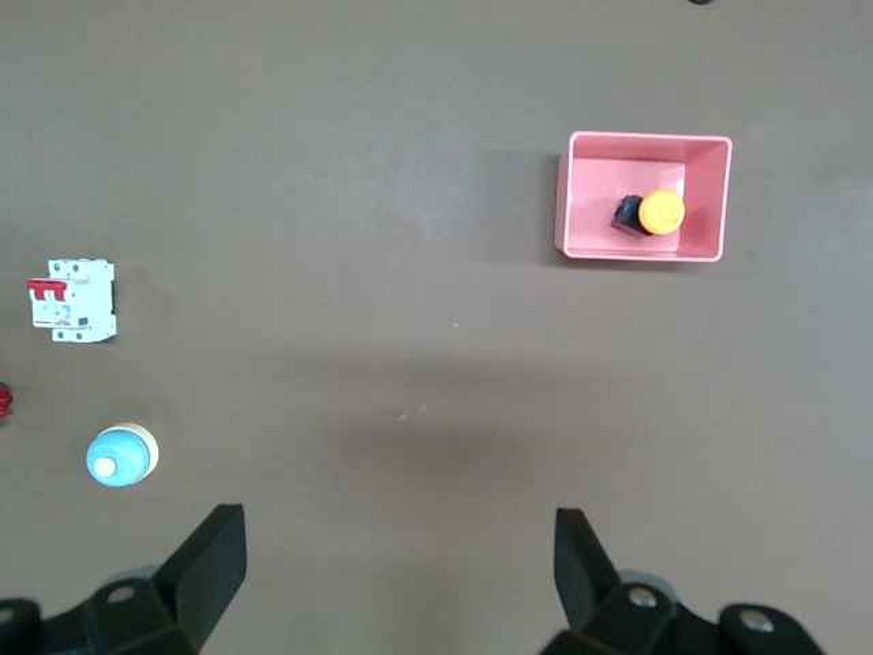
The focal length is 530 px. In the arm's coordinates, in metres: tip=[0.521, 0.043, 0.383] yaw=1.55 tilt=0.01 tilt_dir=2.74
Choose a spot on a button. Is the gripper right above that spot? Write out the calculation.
Button: pixel (659, 213)
Going straight down, the gripper lands at: (424, 348)
Gap right in the image ≈ 0.206 m
Gap up in the image ≈ 0.126 m
Image right, in the arm's axes = (cos(yaw), sin(yaw)) = (cos(1.55), sin(1.55)) = (0.021, 1.000)
Image up, in the arm's axes = (-sin(yaw), cos(yaw)) = (-1.000, 0.021)
Move = gap right × image right + gap up × image up = 0.206 × (0.021, 1.000) + 0.126 × (-1.000, 0.021) = (-0.122, 0.209) m
Target = tip + move = (0.521, 0.043) + (-0.122, 0.209) = (0.399, 0.252) m
Length of the move = √((-0.122)² + 0.209²) = 0.242 m
Lined up (within 0.02 m)? 0.242 ≥ 0.02, so no
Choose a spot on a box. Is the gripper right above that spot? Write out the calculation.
Box: pixel (587, 205)
Going straight down, the gripper lands at: (424, 348)
Gap right in the image ≈ 0.167 m
Gap up in the image ≈ 0.144 m
Image right, in the arm's axes = (cos(yaw), sin(yaw)) = (cos(1.55), sin(1.55)) = (0.021, 1.000)
Image up, in the arm's axes = (-sin(yaw), cos(yaw)) = (-1.000, 0.021)
Move = gap right × image right + gap up × image up = 0.167 × (0.021, 1.000) + 0.144 × (-1.000, 0.021) = (-0.140, 0.170) m
Target = tip + move = (0.521, 0.043) + (-0.140, 0.170) = (0.381, 0.213) m
Length of the move = √((-0.140)² + 0.170²) = 0.220 m
Lined up (within 0.02 m)? 0.220 ≥ 0.02, so no
